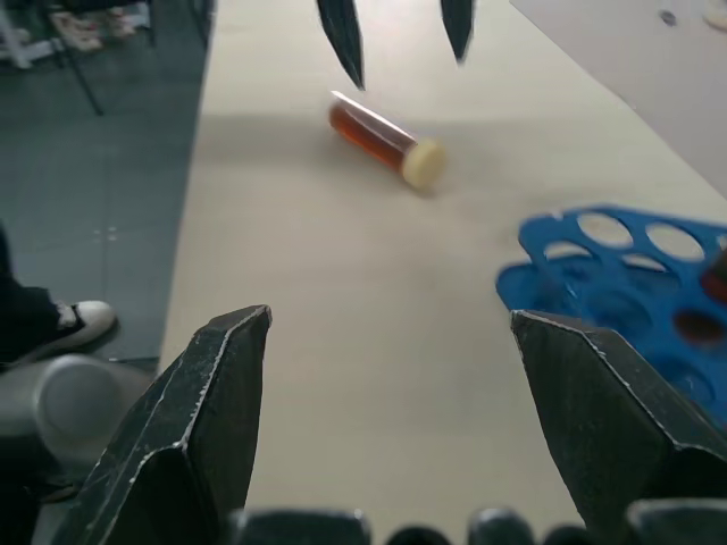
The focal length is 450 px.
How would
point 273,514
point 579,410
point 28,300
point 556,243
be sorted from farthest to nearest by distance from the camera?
point 28,300, point 556,243, point 579,410, point 273,514

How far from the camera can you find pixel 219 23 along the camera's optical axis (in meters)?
0.512

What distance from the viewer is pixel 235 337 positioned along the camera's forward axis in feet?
0.254

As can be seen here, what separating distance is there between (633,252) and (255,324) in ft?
0.702

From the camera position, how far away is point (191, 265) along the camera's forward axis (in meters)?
0.261

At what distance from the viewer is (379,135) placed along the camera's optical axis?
0.318 meters

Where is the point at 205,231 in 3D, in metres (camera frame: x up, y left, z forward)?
(0.026, 0.096, 0.281)

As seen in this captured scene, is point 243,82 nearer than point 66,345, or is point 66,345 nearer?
point 243,82

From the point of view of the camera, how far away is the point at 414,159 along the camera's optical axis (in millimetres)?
296

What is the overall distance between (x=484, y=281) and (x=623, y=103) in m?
0.280

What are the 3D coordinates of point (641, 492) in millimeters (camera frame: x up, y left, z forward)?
(-30, -39, 61)

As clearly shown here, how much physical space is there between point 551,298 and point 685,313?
0.185 ft

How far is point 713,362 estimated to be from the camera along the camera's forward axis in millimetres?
184

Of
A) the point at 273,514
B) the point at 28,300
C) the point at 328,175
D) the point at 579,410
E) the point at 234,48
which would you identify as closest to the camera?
the point at 273,514

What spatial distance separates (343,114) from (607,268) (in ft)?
0.706

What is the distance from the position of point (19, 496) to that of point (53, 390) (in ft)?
0.249

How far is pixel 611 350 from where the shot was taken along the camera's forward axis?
71 millimetres

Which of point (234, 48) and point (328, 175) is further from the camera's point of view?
point (234, 48)

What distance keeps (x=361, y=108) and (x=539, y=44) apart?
0.282 m

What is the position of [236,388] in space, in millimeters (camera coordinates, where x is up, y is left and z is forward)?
(-19, 20, 74)

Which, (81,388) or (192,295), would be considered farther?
(81,388)

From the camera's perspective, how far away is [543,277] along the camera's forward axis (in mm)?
223

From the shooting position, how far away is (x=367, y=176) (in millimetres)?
321
